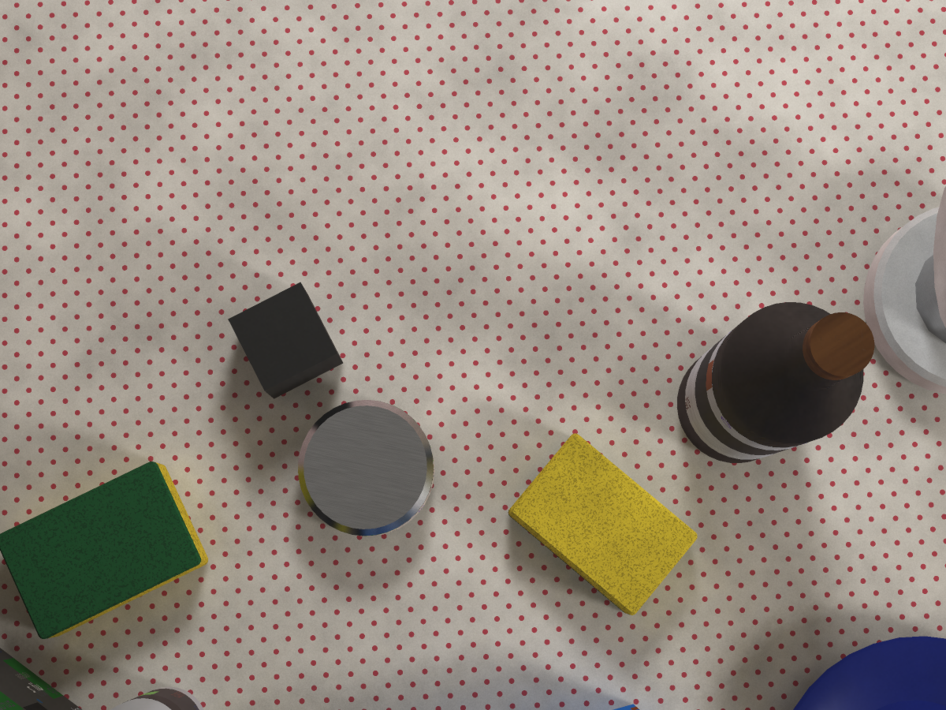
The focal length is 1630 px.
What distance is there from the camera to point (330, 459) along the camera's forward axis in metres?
1.013

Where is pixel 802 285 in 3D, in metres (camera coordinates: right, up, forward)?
(0.215, 0.046, 1.064)

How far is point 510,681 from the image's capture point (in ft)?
3.384

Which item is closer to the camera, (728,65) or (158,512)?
(158,512)

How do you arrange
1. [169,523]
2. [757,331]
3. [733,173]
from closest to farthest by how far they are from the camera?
1. [757,331]
2. [169,523]
3. [733,173]

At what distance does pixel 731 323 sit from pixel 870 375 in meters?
0.096

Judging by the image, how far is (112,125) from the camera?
1.075 meters

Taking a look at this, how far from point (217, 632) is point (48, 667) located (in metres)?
0.109

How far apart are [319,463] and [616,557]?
19.3cm

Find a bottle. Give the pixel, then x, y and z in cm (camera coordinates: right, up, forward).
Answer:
(775, 382), at (15.4, -1.4, 82.7)

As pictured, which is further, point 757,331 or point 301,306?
point 301,306

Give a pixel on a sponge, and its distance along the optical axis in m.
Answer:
[102, 550], 1.006 m

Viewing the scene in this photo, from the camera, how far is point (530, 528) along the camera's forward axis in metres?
1.010

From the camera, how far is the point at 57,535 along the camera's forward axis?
39.63 inches

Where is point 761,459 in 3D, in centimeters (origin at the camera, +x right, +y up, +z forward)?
(18.7, -6.7, 105.0)

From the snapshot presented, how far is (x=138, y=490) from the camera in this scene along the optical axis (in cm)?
101.0

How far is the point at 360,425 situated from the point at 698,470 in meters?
0.220

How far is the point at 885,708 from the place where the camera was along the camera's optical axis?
1027mm

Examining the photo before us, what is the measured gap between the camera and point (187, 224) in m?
1.067
